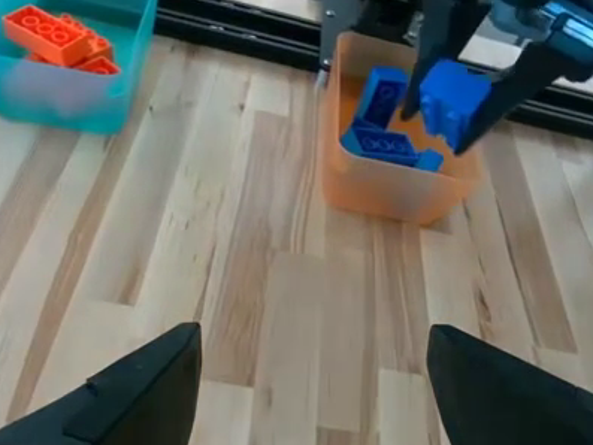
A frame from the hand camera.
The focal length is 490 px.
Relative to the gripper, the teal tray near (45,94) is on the left.
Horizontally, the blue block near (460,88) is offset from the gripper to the right.
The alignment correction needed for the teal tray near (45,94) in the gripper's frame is 8.0 in left and 2.0 in up.
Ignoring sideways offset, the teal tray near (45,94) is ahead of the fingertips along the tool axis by 12.6 in.
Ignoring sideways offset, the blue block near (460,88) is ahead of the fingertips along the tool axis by 8.9 in.
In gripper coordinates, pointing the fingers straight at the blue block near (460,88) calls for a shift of 4.0 in right and 2.2 in up.
